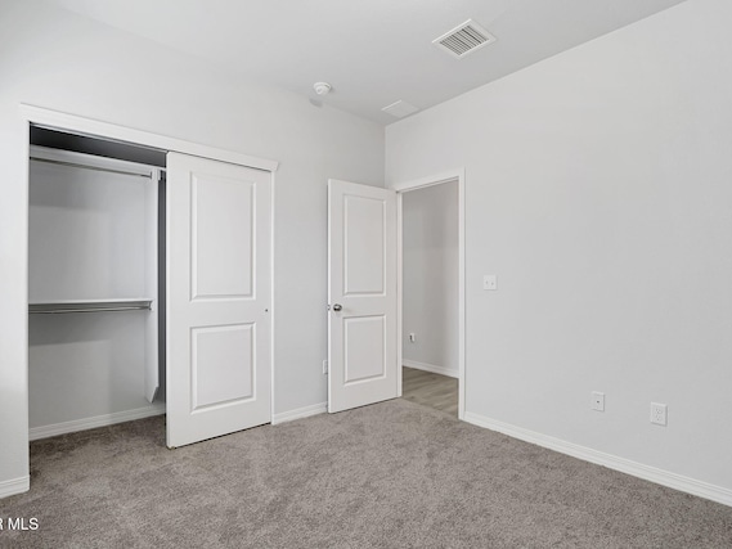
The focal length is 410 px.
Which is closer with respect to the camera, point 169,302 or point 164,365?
point 169,302

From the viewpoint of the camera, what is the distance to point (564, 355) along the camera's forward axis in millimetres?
2721

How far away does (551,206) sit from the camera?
9.16 ft

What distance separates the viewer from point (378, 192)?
3.76 m

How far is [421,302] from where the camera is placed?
536cm

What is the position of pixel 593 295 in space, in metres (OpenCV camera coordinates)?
(1.43, 0.13, 2.58)

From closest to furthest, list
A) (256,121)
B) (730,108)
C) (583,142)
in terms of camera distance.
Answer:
(730,108) → (583,142) → (256,121)

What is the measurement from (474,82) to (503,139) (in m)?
0.51

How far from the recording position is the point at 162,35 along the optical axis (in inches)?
100

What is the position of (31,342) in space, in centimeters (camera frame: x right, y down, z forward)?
(-236, 48, 283)

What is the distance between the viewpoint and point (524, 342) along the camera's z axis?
293 centimetres

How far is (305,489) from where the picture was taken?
2.17 meters

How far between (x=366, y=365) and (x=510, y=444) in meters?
1.34

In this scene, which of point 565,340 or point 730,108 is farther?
point 565,340

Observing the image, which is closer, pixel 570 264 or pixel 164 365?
pixel 570 264

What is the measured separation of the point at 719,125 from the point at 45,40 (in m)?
3.65

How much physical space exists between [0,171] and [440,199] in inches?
166

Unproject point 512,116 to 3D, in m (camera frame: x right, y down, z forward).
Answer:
(1.08, -1.16, 3.01)

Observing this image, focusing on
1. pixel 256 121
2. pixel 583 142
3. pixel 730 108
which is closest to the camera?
pixel 730 108

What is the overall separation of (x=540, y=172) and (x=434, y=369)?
3.00 metres

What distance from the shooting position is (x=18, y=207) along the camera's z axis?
2122 mm

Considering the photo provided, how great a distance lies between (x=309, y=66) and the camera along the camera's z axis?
2.89 meters

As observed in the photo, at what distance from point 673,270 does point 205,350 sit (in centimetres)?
293
